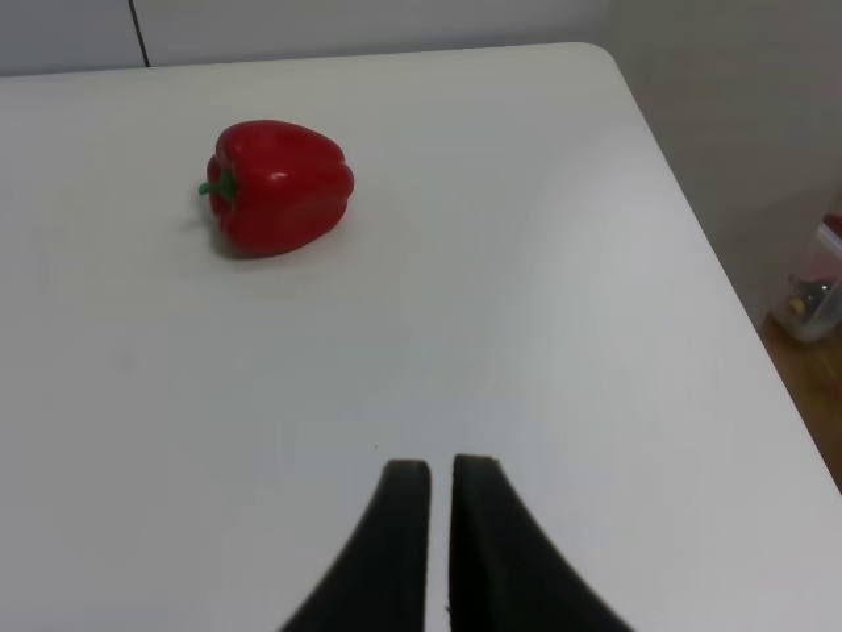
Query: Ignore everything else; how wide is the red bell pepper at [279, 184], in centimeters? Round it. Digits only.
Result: 9
